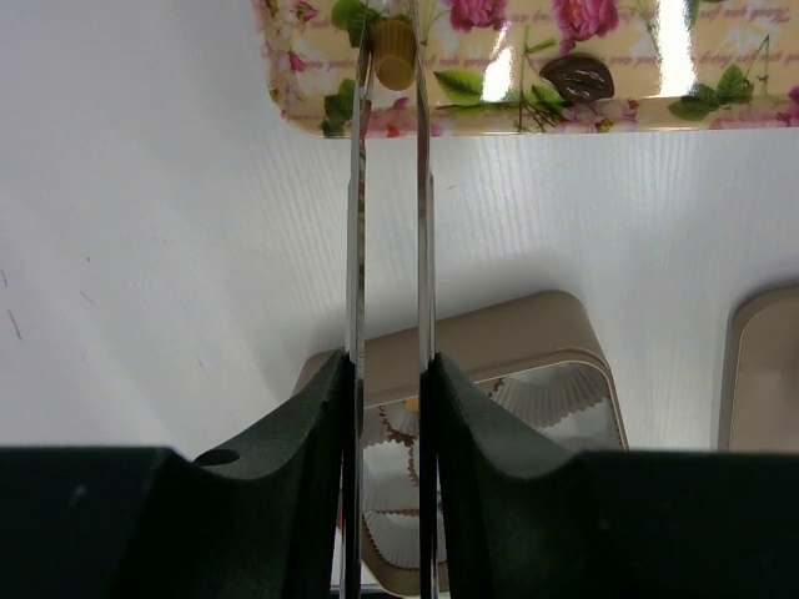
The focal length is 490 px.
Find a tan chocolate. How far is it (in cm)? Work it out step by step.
Location: (396, 65)
Opposite edges: (373, 53), (415, 53)
Size in the image = 415 − 373 = 42 px
Real size ≈ 1.7 cm
Depth = focal length × real size ÷ size in the image = 490 × 1.7 ÷ 42 = 19.8 cm
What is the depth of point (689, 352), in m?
0.288
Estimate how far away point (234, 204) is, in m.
0.263
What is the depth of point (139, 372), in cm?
33.6
